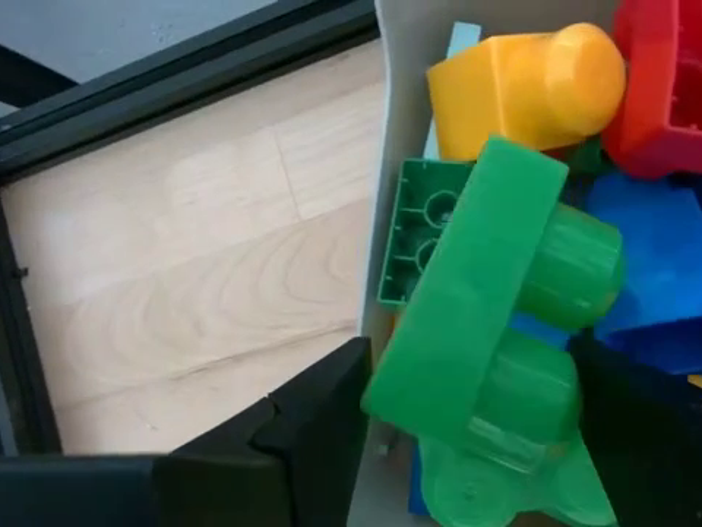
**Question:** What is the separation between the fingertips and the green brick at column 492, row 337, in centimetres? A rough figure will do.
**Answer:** 3 centimetres

